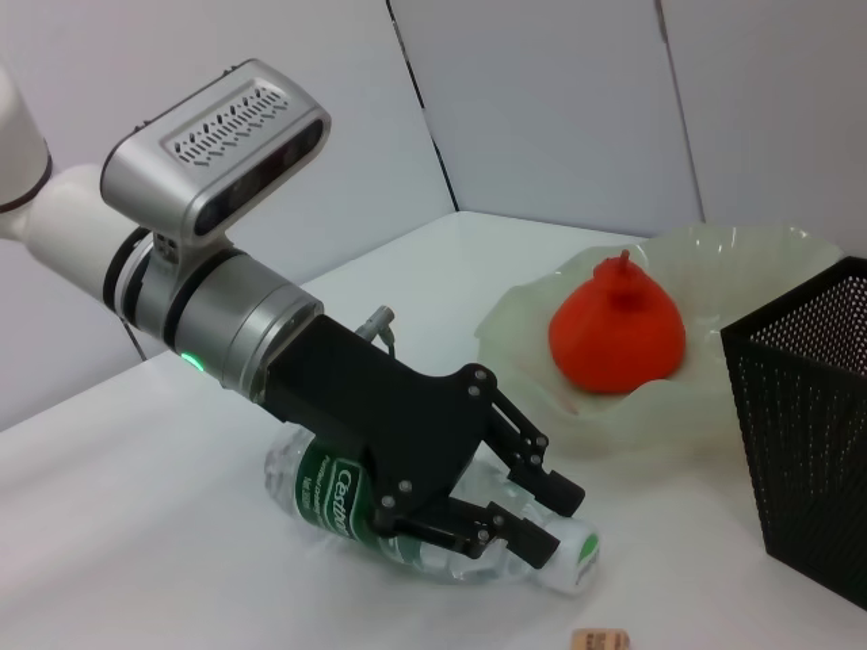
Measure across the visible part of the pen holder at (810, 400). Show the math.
Physical span ≈ 11.6 cm
Edge pixels: (794, 289), (794, 568)
Span in pixels = 568 - 289 = 279 px
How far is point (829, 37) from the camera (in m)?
0.50
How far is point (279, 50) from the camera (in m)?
0.87
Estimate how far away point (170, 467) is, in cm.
62.2
